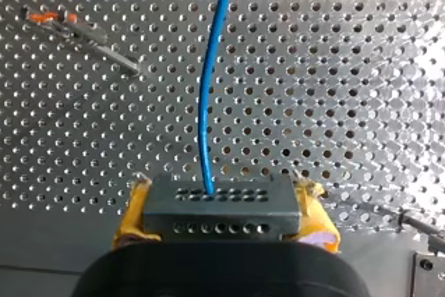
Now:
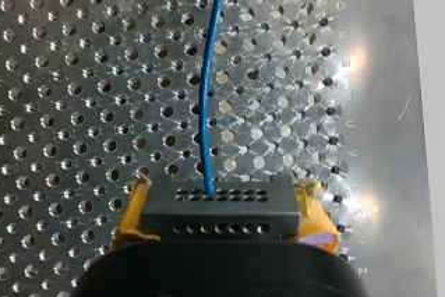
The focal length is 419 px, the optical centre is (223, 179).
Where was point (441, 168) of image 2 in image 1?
out of view
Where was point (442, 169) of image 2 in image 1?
out of view
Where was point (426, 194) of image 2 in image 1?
out of view
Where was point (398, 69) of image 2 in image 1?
out of view
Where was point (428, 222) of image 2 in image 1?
out of view
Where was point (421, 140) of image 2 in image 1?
out of view
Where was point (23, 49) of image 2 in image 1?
out of view
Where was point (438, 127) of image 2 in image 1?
out of view
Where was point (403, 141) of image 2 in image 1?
out of view
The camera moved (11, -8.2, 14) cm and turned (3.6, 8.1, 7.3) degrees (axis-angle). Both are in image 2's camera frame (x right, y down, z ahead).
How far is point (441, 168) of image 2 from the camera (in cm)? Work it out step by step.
In image 1: out of view, so can't triangulate
Estimated depth ≈ 30.1 cm
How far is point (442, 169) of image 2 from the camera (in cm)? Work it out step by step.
In image 1: out of view, so can't triangulate
Estimated depth ≈ 30.1 cm
